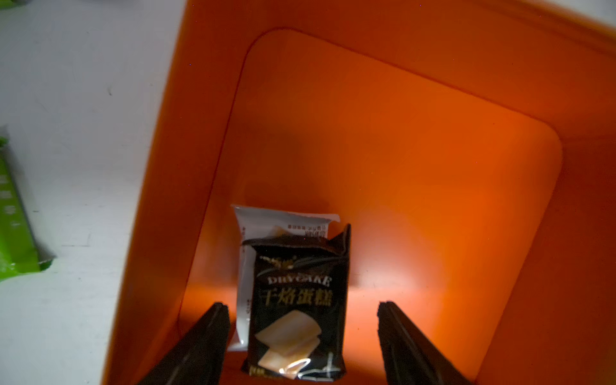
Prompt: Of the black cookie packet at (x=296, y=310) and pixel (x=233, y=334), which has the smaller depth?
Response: The black cookie packet at (x=296, y=310).

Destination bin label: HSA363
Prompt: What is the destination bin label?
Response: The destination bin label is HSA363.

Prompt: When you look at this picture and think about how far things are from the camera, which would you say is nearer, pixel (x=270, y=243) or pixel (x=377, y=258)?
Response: Pixel (x=270, y=243).

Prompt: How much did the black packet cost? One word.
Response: Unknown

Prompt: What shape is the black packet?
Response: Roughly rectangular

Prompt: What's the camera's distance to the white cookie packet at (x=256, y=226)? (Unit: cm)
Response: 10.6 centimetres.

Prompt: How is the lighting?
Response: Dim and uneven

